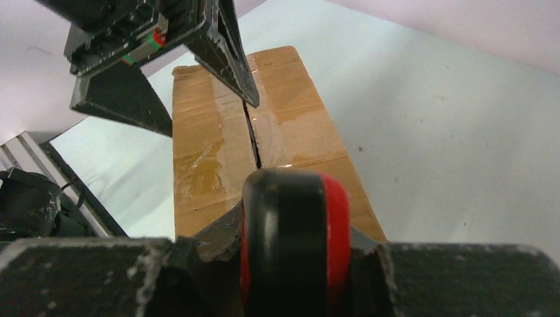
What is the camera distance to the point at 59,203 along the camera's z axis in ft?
1.12

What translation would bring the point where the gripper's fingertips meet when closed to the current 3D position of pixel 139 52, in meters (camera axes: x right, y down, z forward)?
(-0.080, -0.078, 0.011)

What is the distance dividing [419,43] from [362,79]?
17.4 centimetres

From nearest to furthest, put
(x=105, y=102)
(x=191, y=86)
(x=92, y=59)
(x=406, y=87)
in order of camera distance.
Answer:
(x=92, y=59)
(x=105, y=102)
(x=191, y=86)
(x=406, y=87)

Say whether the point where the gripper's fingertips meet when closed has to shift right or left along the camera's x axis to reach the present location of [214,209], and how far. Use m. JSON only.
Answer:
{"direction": "left", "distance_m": 0.046}

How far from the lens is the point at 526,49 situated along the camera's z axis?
0.54 metres

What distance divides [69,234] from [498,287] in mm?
468

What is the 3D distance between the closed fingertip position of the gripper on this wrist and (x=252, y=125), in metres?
0.10

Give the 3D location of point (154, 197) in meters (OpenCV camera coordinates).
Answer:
(-0.205, 0.062, 0.452)

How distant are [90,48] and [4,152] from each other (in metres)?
0.56

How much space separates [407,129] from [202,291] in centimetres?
49.7

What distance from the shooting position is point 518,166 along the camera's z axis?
0.43 m

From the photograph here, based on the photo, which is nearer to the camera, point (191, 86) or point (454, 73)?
point (191, 86)

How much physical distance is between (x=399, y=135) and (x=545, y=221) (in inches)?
8.84

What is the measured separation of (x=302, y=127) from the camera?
0.23 meters

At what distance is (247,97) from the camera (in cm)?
20.9

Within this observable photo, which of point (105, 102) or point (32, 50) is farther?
point (32, 50)

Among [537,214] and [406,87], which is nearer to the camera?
[537,214]

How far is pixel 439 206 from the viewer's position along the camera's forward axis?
0.40 meters

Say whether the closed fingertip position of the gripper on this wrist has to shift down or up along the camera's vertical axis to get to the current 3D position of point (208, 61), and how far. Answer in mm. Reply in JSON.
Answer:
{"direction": "up", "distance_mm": 76}

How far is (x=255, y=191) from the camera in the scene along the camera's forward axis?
70mm

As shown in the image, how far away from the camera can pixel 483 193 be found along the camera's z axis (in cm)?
40.8

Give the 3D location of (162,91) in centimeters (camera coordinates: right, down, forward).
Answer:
(-25.5, -14.3, 60.0)

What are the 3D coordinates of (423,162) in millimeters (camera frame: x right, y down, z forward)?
(222, 5, 446)

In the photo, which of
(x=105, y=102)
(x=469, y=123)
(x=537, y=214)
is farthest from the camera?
(x=469, y=123)

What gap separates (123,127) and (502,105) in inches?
27.67

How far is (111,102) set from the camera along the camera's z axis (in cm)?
21.6
